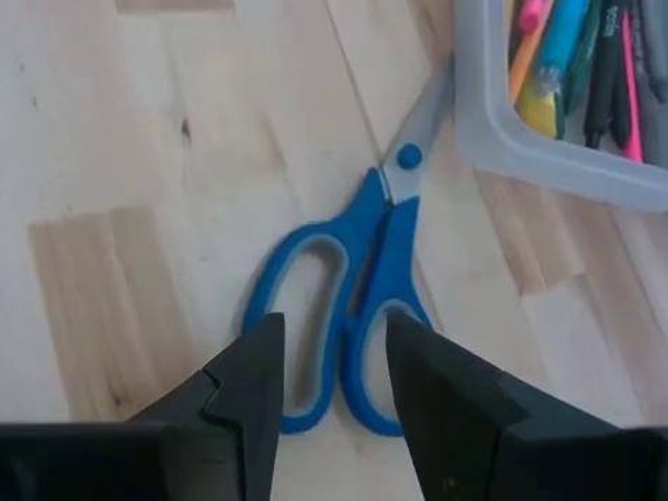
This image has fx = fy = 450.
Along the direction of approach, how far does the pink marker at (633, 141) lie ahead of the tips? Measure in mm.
136 mm
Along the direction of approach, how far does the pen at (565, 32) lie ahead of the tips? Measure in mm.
134 mm
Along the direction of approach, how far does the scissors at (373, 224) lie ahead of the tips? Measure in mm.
76 mm
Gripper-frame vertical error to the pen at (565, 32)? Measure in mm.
78 mm up
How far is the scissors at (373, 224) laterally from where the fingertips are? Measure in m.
0.021 m to the right
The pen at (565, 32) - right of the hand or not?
Yes
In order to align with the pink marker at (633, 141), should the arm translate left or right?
Right
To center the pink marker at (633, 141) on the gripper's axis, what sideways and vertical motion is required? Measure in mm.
161 mm to the right, 29 mm up
